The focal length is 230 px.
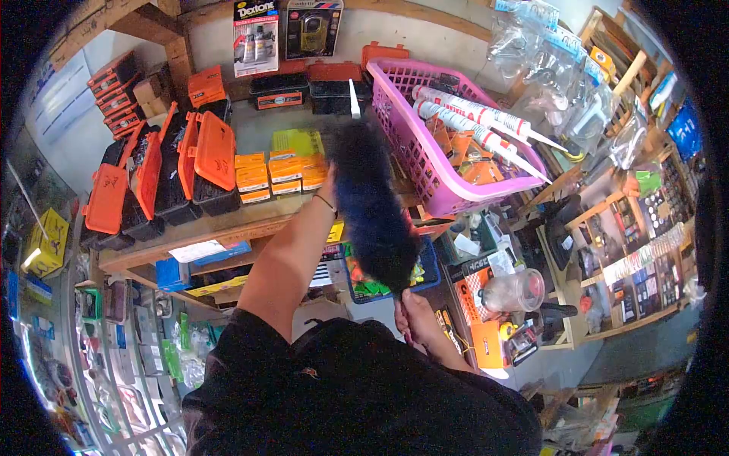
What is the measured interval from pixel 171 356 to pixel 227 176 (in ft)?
2.73

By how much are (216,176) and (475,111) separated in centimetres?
50.7

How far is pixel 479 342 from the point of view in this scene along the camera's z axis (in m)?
0.75

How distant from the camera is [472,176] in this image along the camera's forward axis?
1.127 feet

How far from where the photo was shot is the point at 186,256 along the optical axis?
0.35m

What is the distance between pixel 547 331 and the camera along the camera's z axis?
157.5cm

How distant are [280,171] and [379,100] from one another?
0.30 meters

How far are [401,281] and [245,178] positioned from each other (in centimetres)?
30.6

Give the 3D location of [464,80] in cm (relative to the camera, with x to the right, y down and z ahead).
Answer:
(30.4, -42.2, 49.7)

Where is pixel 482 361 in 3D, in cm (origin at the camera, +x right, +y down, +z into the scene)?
(50.9, 52.0, 72.9)

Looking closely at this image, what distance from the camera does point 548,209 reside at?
1.51 m

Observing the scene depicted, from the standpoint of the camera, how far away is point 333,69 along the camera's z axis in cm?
51.0

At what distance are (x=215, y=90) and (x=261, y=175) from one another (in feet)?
0.97

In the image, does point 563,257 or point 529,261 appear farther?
point 529,261

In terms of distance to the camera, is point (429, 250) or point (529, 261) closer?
point (429, 250)

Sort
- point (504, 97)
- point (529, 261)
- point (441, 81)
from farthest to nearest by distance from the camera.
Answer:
point (529, 261) > point (504, 97) > point (441, 81)

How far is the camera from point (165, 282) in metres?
0.48

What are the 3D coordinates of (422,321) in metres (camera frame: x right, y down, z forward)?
(0.117, 0.158, 0.380)

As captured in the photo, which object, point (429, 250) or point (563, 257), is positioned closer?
point (429, 250)

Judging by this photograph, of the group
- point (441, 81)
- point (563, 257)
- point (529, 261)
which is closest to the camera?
point (441, 81)

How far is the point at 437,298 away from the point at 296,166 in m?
0.91

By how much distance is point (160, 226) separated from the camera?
12.89 inches

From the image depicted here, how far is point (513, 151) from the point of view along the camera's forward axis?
0.38 metres
